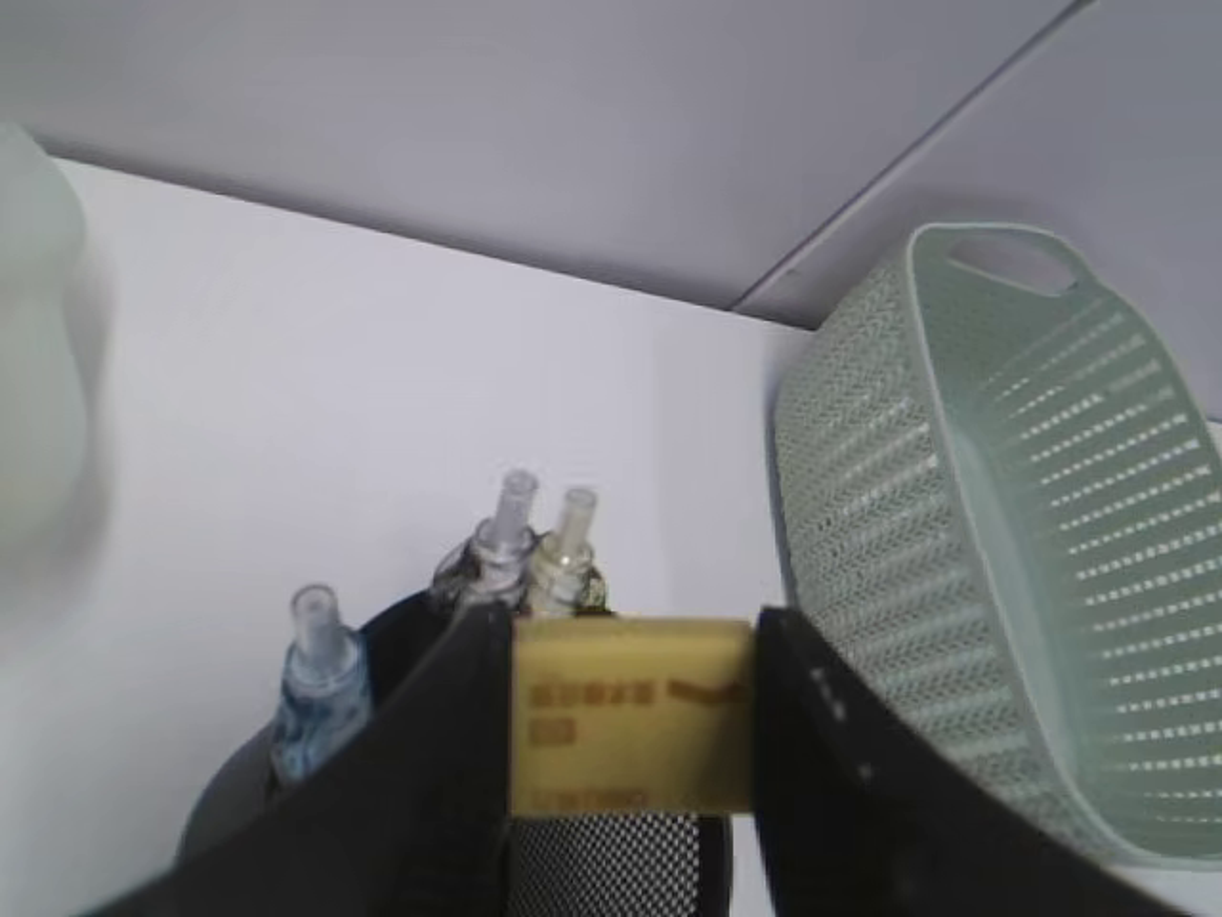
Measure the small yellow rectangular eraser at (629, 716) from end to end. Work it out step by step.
True size ~ 2.6 cm
Edges: (512, 716), (749, 716)
Apparent size = 749 - 512 = 237 px
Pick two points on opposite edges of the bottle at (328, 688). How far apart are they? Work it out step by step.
True size ~ 1.1 cm
Edges: (282, 682), (370, 695)
Apparent size = sqrt((370 - 282)**2 + (695 - 682)**2) = 89 px
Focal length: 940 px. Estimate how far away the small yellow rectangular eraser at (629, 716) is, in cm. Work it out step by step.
Distance = focal length * true size / apparent size = 940 * 2.6 / 237 = 10.3 cm
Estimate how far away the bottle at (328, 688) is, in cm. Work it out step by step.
Distance = focal length * true size / apparent size = 940 * 1.1 / 89 = 11.6 cm
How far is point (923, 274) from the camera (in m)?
0.35
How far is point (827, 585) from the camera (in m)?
0.31
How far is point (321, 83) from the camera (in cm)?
27.0
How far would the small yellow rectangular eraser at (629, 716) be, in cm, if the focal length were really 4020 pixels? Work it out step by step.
Distance = focal length * true size / apparent size = 4020 * 2.6 / 237 = 44.1 cm
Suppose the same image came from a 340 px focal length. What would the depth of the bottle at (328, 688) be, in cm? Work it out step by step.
Distance = focal length * true size / apparent size = 340 * 1.1 / 89 = 4.2 cm
